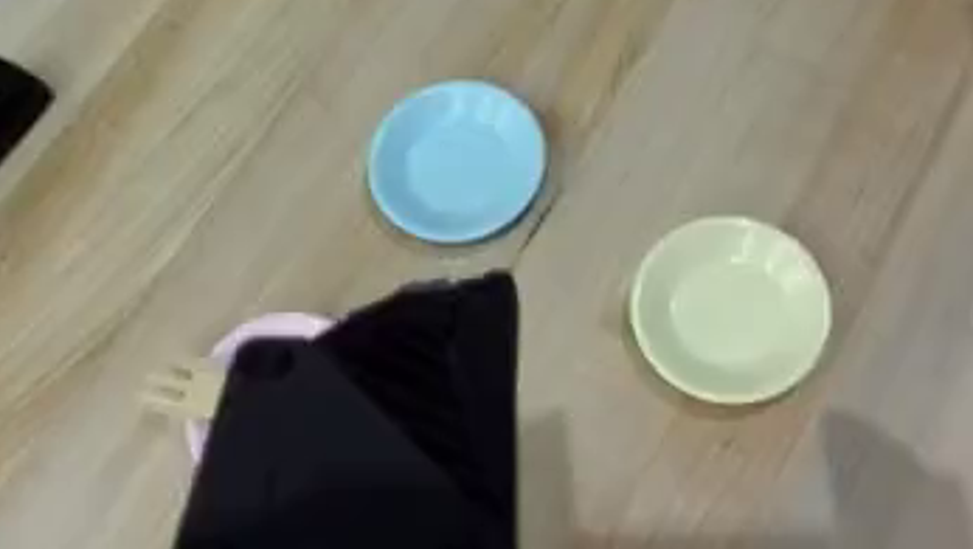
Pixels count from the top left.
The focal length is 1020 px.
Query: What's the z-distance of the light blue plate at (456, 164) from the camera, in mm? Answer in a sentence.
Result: From the lens, the light blue plate at (456, 164) is about 459 mm away.
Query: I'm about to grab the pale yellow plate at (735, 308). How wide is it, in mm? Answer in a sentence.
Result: The real width of the pale yellow plate at (735, 308) is roughly 81 mm.
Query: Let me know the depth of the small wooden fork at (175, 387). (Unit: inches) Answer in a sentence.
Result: The camera is separated from the small wooden fork at (175, 387) by 17.2 in.
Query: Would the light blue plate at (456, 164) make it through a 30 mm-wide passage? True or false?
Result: false
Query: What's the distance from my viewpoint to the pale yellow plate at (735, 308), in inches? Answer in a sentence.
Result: Along the camera's viewing axis, the pale yellow plate at (735, 308) is 16.5 in out.
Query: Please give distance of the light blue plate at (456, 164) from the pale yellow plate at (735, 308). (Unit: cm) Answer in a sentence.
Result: Taking depth into account, the light blue plate at (456, 164) and the pale yellow plate at (735, 308) are 13.8 cm apart.
